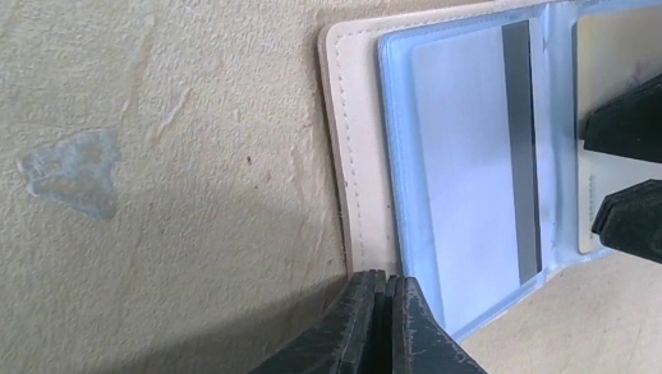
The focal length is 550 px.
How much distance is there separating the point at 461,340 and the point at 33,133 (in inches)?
5.16

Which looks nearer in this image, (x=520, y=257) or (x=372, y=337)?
(x=372, y=337)

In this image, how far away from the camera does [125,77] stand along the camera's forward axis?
113 millimetres

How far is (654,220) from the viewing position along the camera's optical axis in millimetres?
126

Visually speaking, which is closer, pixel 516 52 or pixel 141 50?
pixel 141 50

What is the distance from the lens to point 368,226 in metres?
0.146

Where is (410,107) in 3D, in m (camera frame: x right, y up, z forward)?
(0.021, 0.021, 0.142)

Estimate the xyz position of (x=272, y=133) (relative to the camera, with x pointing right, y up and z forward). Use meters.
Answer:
(-0.013, 0.012, 0.132)

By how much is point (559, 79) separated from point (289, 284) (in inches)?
4.20

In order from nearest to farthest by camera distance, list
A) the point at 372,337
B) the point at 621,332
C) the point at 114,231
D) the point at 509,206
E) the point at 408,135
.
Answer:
the point at 372,337, the point at 114,231, the point at 408,135, the point at 509,206, the point at 621,332

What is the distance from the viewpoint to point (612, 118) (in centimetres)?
17.0

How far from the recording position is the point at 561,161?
179 mm

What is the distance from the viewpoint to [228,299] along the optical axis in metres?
0.134

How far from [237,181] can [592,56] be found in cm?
12.4

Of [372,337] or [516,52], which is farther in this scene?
[516,52]

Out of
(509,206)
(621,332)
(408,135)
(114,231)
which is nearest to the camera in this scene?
(114,231)

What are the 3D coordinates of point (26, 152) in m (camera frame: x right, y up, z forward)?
(-0.054, 0.006, 0.107)

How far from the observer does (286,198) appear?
137 mm

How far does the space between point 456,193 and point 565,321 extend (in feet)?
0.338

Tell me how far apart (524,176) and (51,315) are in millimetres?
132

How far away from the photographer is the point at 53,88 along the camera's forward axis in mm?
107

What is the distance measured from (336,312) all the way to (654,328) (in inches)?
9.42

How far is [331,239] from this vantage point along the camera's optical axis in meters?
0.147
